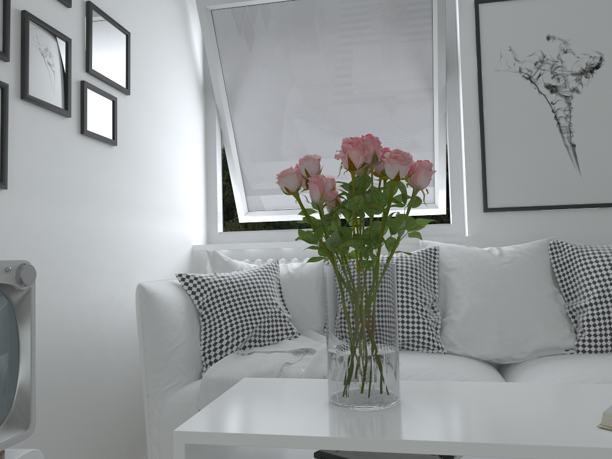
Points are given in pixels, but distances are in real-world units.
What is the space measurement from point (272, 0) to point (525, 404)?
2373 mm

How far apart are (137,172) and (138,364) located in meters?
0.82

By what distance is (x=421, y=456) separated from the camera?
3.65ft

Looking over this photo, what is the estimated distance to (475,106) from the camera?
8.71 ft

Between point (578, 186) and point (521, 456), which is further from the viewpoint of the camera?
point (578, 186)

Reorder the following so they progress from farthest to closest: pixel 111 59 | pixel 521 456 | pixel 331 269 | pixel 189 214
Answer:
pixel 189 214
pixel 111 59
pixel 331 269
pixel 521 456

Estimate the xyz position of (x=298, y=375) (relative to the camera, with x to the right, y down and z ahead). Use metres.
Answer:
(-0.02, 0.47, 1.71)

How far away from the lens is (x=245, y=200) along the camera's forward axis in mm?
3364

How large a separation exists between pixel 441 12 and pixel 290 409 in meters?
2.25

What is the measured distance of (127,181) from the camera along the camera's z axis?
220cm

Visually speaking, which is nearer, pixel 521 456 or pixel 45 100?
pixel 521 456

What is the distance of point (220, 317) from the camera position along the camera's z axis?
79.8 inches

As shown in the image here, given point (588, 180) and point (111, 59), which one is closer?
point (111, 59)

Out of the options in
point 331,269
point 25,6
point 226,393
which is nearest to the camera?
point 331,269

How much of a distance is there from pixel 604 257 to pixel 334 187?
134 centimetres

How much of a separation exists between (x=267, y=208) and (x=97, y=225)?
1.50m

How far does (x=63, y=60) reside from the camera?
1.79 m

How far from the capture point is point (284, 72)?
2960mm

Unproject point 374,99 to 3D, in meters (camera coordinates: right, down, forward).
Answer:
(0.38, -0.72, 2.95)

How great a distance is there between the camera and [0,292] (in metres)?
1.01

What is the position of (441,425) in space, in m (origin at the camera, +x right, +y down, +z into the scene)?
(0.26, 0.37, 1.01)

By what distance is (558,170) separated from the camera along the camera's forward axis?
256 centimetres

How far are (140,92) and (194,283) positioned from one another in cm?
90
